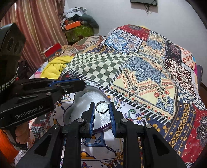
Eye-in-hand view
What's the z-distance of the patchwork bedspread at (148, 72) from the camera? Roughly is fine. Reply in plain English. The patchwork bedspread at (148, 72) sits about 18 centimeters away.
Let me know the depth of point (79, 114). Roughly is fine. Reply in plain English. Approximately 15 centimeters.
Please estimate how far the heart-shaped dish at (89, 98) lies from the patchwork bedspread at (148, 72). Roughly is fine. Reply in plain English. I'd say 16 centimeters.
